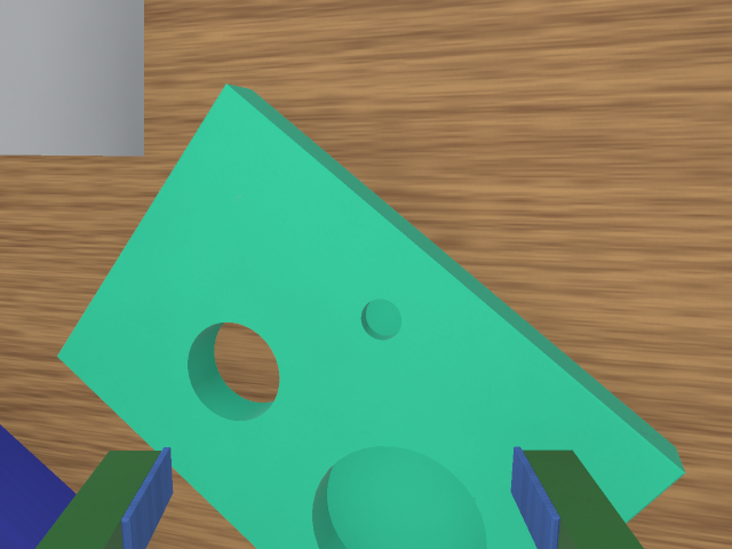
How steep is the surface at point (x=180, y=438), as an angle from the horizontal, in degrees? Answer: around 0 deg
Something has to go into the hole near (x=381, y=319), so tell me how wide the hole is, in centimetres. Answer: around 1.0 centimeters
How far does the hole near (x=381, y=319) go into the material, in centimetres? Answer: around 0.4 centimeters
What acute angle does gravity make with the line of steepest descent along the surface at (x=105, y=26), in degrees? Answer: around 0 deg
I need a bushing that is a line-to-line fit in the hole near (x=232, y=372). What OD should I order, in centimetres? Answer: around 2.7 centimeters
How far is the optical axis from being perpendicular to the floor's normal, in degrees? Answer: around 70 deg
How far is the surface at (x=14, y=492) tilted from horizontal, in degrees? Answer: around 90 deg
